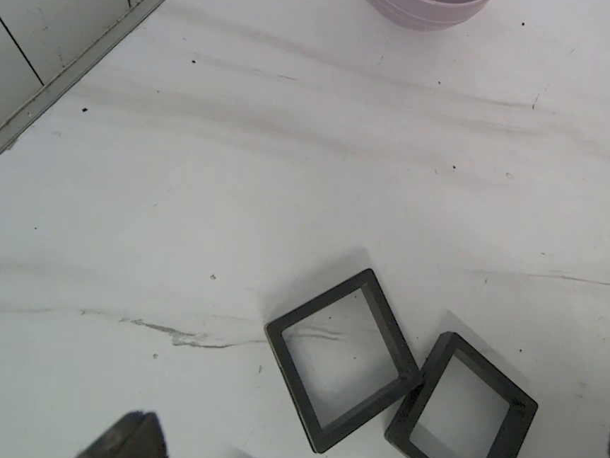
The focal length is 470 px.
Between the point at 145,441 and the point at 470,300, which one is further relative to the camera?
the point at 470,300

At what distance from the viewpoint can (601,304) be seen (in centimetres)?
33.2

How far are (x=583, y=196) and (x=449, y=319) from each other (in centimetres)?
14.8

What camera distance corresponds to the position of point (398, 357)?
290mm

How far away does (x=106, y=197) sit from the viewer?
0.290 m

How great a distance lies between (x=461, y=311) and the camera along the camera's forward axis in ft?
1.027

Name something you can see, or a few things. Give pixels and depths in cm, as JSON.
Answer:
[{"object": "black boxes", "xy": [343, 364], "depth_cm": 29.5}]

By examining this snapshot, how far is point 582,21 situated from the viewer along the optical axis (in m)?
0.381

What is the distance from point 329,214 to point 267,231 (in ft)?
0.132

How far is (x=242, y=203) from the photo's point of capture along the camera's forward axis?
30.1 cm

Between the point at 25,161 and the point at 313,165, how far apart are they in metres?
0.162

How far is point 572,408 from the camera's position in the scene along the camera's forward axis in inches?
12.38

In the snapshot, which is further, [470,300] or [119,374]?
[470,300]

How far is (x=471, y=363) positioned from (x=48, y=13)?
325mm

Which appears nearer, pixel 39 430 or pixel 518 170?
pixel 39 430

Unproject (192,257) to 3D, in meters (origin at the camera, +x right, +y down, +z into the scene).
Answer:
(-0.062, 0.013, 0.291)

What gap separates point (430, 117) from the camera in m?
0.336

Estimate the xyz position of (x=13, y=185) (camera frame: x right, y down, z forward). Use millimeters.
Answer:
(-156, -24, 283)
